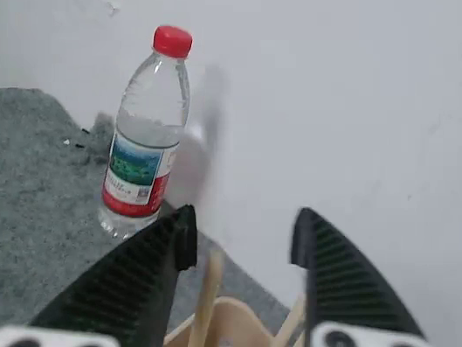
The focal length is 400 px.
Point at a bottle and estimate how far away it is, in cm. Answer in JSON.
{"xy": [146, 138], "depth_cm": 33.2}
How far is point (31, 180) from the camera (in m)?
0.431
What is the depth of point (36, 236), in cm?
37.7
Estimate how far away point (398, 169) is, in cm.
30.7
